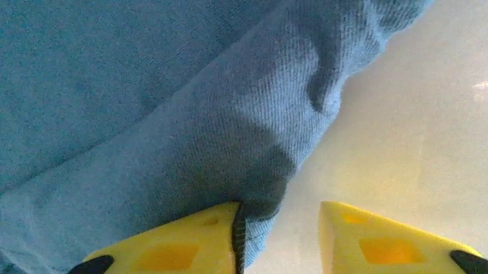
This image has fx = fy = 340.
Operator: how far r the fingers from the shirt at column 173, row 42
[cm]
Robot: 5.7 cm
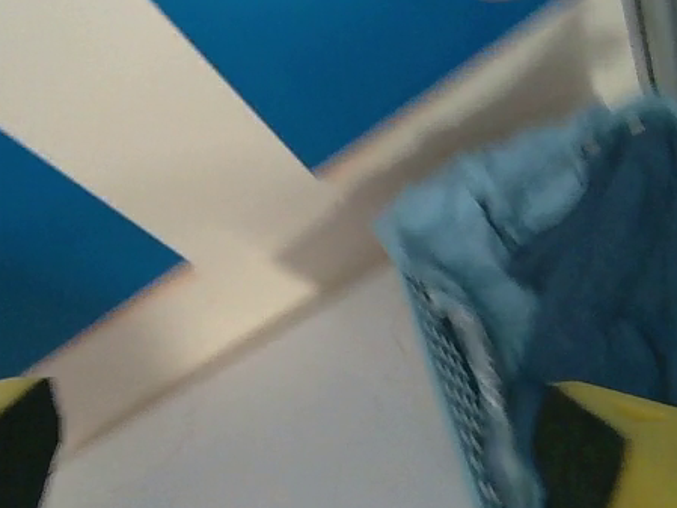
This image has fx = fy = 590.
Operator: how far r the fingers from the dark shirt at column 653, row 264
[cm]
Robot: 33.8 cm
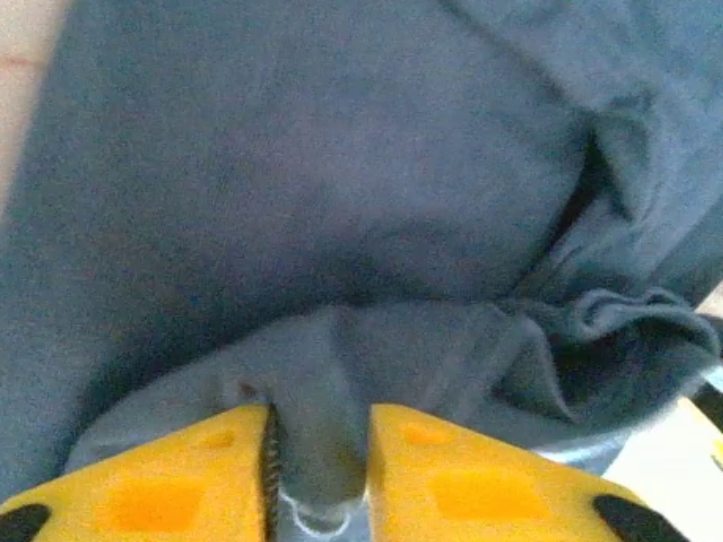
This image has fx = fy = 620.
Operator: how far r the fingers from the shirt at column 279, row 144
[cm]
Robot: 4.5 cm
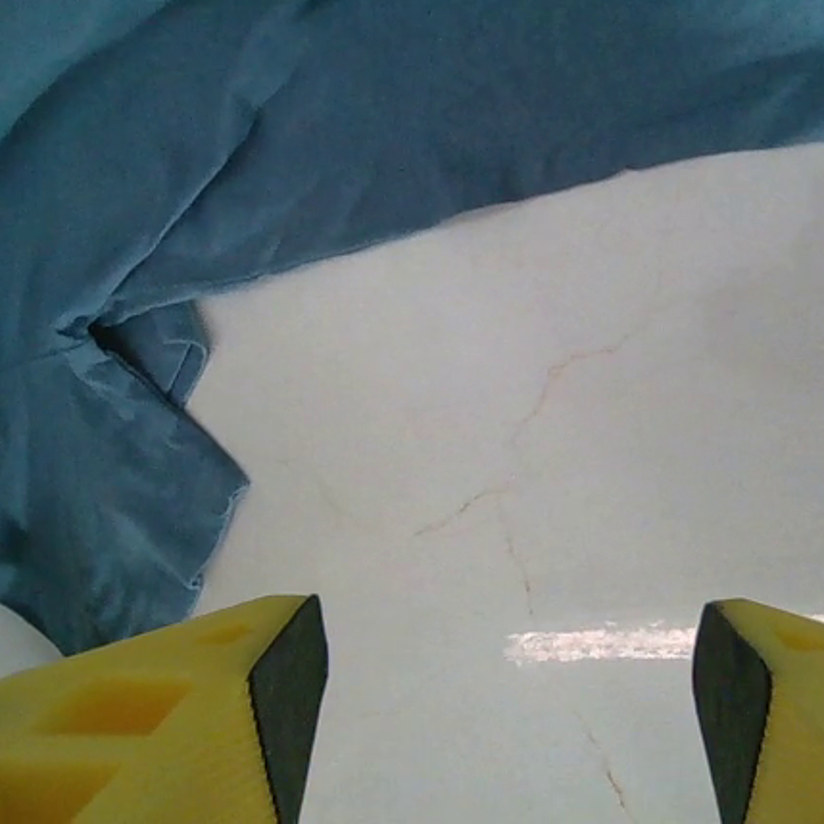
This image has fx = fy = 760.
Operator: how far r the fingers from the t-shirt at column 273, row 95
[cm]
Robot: 22.3 cm
